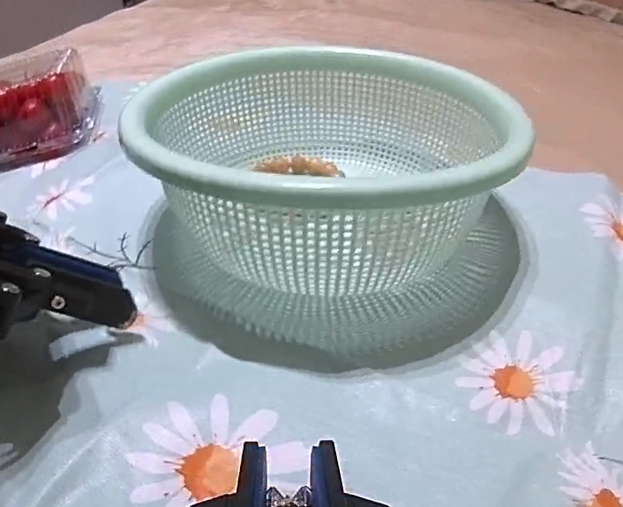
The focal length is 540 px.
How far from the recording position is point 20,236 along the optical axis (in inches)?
8.65

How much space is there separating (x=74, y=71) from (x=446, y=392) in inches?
16.20

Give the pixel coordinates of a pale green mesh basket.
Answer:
(507, 151)

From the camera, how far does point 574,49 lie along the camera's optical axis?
28.66 inches

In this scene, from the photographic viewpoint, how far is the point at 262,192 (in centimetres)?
19.4

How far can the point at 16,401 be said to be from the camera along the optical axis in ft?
0.674

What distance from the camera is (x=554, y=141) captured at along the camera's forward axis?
16.15 inches

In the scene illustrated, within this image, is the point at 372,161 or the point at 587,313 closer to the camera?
the point at 587,313

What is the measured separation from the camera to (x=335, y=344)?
241mm

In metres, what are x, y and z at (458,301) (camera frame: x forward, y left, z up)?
(0.258, -0.072, -0.022)

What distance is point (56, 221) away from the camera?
12.60 inches

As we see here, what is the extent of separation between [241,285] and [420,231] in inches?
3.80

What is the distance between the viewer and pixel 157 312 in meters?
0.258

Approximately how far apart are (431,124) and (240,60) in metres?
0.130

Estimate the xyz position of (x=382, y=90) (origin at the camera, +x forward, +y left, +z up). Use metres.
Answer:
(0.355, -0.048, 0.111)

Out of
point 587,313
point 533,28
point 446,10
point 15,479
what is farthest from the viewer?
point 446,10

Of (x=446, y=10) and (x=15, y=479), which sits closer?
(x=15, y=479)

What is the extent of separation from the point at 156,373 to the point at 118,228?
12.5cm
